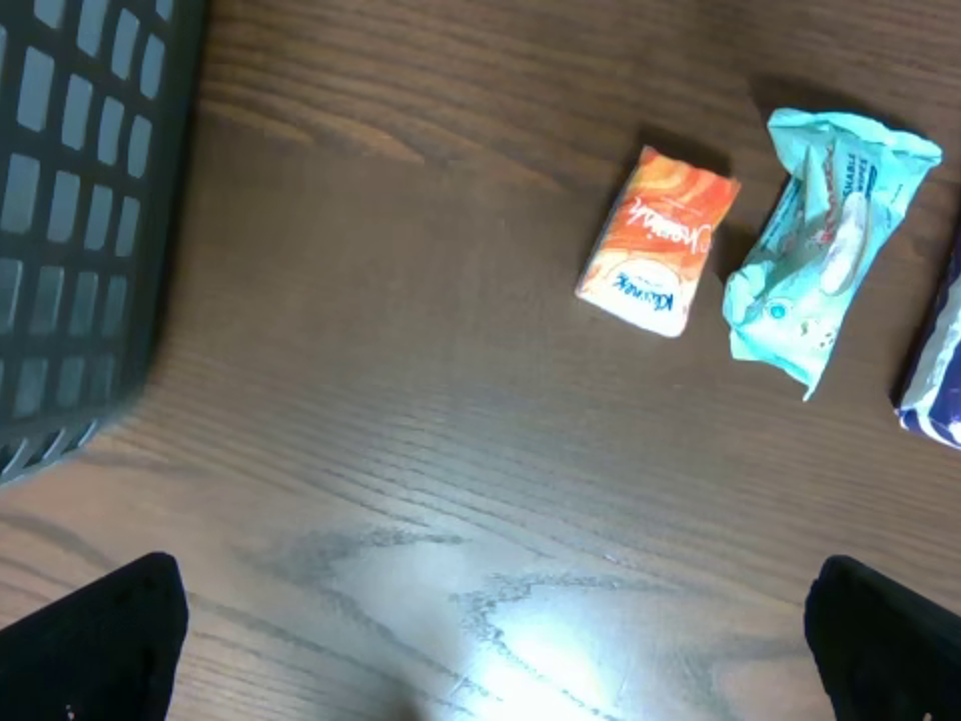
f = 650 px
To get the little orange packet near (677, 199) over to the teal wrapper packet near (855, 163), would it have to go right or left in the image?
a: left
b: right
b
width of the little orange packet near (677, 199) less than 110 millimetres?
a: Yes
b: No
a
